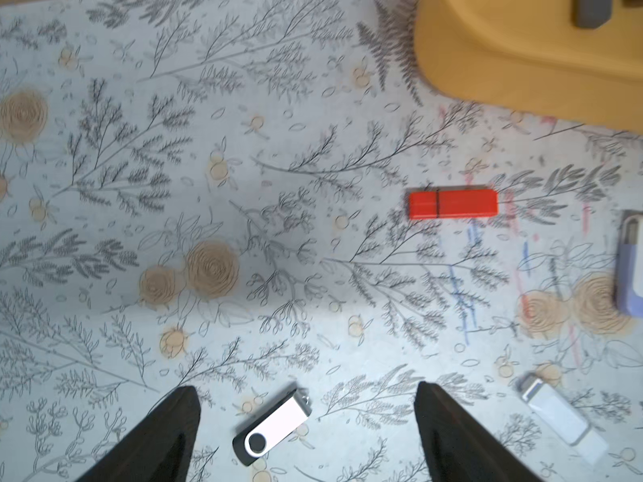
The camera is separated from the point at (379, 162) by 0.19 meters.
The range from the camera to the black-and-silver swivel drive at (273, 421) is 0.18 meters.
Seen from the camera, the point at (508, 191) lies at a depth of 0.19 meters.
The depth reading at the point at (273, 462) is 0.18 meters.
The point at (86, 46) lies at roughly 0.19 meters from the camera.
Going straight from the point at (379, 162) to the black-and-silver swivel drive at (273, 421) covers 0.18 meters.
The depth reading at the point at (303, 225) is 0.19 meters.
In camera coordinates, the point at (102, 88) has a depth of 0.19 meters.
